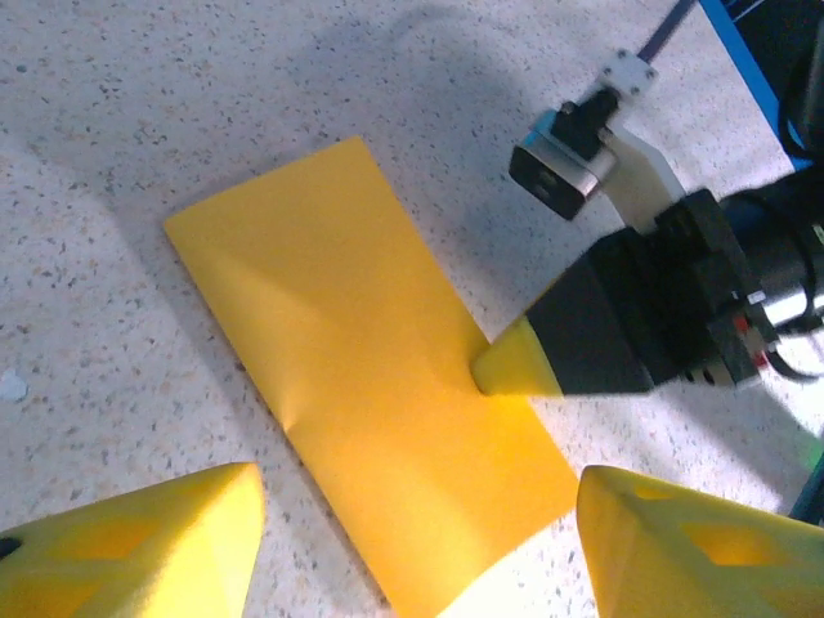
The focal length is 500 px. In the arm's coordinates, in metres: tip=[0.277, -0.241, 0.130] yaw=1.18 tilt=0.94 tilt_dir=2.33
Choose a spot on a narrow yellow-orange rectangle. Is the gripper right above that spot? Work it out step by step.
Narrow yellow-orange rectangle: pixel (375, 426)
Going straight down, the gripper lands at: (267, 492)
Error right in the picture ≈ 0.041 m
Error up in the picture ≈ 0.027 m
Picture right, in the arm's axes = (cos(yaw), sin(yaw)) = (cos(1.18), sin(1.18)) = (0.381, 0.925)
Picture up, in the arm's axes = (-sin(yaw), cos(yaw)) = (-0.925, 0.381)
Move = error right · picture right + error up · picture up = 0.041 · (0.381, 0.925) + 0.027 · (-0.925, 0.381) = (-0.009, 0.048) m
Goal = tip + move = (0.277, -0.241) + (-0.009, 0.048) = (0.268, -0.193) m
Length of the move = √((-0.009)² + 0.048²) = 0.049 m
Lined up (within 0.02 m)? 0.049 ≥ 0.02, so no
